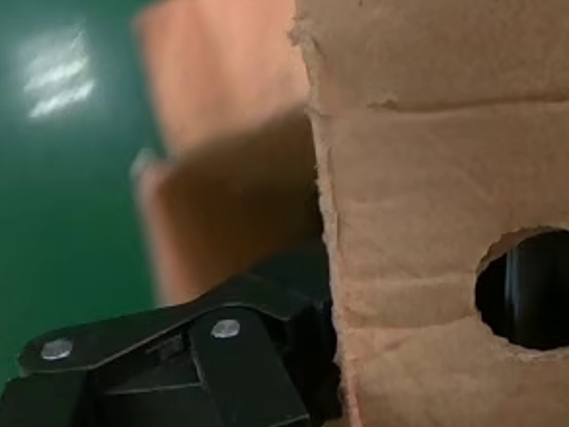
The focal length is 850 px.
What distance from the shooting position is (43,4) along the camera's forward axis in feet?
2.166

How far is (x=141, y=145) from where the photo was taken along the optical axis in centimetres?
64.4

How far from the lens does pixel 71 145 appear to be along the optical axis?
0.661 metres

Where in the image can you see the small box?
(505, 6)

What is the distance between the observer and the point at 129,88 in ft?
2.104

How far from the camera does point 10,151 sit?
26.71 inches
